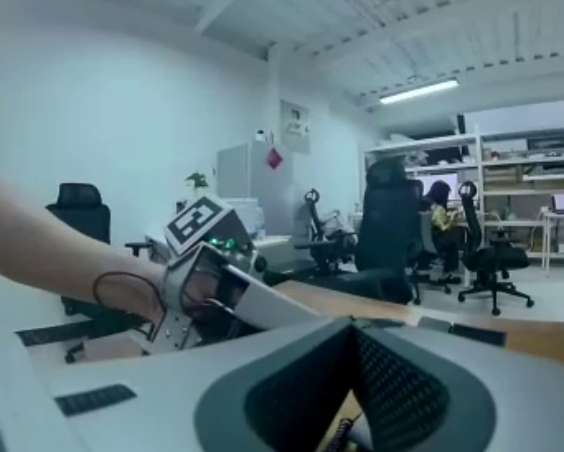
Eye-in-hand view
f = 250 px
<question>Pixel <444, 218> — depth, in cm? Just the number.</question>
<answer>197.3</answer>
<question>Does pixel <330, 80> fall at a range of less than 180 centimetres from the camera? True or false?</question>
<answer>false</answer>
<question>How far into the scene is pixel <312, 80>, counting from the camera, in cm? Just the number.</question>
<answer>287.4</answer>
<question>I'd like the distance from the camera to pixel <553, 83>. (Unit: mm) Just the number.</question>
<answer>1690</answer>
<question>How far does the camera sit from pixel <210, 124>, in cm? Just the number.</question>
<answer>237.5</answer>
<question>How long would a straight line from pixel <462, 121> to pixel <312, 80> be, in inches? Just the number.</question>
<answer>117.5</answer>
